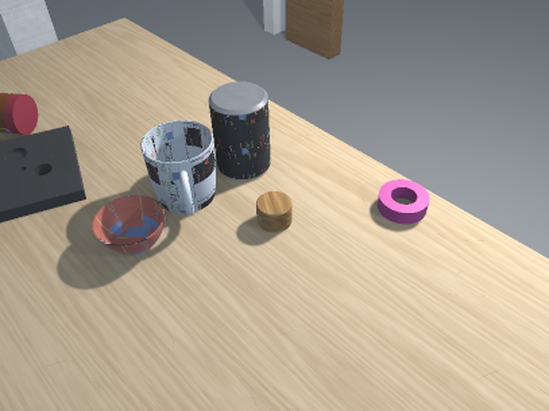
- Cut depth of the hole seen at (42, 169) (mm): 14 millimeters
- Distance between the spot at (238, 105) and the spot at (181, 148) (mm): 104 millimeters
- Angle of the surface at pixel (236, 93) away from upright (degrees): 90°
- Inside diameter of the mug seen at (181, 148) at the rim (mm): 82 millimeters
